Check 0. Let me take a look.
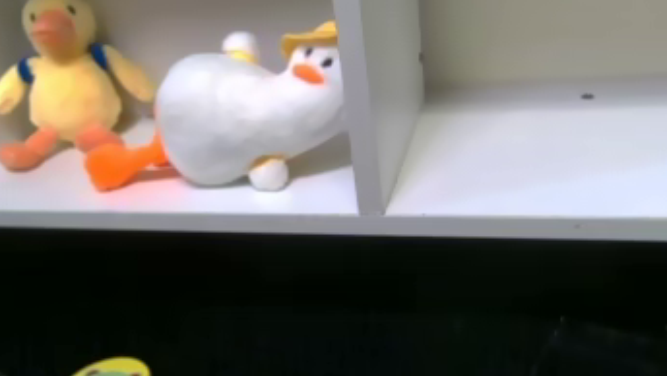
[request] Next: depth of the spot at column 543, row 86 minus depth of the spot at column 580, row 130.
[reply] roughly 3 inches
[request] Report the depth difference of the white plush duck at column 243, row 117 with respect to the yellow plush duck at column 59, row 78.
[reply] roughly -4 inches
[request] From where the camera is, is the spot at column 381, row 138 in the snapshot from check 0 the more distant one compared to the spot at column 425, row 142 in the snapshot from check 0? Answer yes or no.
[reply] no
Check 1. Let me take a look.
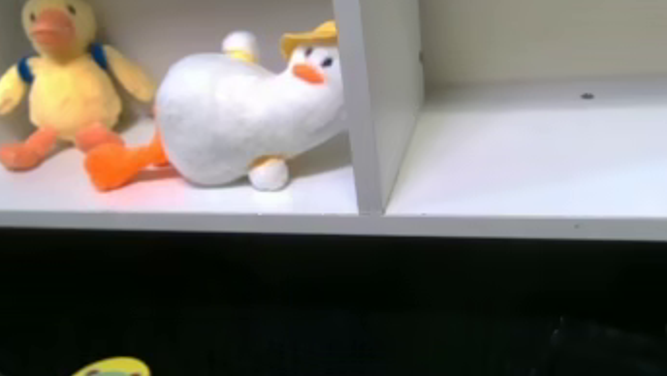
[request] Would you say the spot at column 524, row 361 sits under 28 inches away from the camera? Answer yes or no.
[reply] yes
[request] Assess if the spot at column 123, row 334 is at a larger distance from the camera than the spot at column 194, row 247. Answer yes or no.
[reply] no
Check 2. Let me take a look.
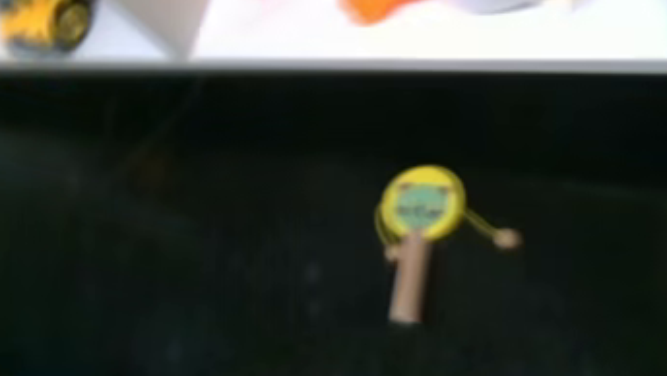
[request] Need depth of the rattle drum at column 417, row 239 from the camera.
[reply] roughly 16 inches
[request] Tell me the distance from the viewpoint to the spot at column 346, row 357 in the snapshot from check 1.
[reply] roughly 14 inches
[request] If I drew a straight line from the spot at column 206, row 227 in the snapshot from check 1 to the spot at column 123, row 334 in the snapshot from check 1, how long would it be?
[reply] roughly 5 inches
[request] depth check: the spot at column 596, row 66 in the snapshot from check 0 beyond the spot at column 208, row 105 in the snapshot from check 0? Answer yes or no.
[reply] yes
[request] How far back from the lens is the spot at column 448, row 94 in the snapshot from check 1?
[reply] roughly 19 inches
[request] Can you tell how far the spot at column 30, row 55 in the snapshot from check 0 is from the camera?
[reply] roughly 19 inches
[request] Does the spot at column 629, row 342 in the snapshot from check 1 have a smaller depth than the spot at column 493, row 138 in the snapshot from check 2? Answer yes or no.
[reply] yes
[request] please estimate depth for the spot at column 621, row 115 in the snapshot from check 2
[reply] roughly 15 inches
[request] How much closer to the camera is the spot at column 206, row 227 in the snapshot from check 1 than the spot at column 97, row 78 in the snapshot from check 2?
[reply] 10 inches
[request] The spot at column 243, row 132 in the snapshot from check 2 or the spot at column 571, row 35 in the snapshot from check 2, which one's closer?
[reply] the spot at column 571, row 35 in the snapshot from check 2
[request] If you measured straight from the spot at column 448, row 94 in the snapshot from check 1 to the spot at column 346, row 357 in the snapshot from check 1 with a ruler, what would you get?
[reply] roughly 8 inches
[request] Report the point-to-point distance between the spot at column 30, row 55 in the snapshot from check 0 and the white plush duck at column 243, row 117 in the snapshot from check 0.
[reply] roughly 9 inches
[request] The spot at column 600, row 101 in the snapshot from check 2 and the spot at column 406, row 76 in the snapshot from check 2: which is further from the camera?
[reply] the spot at column 406, row 76 in the snapshot from check 2
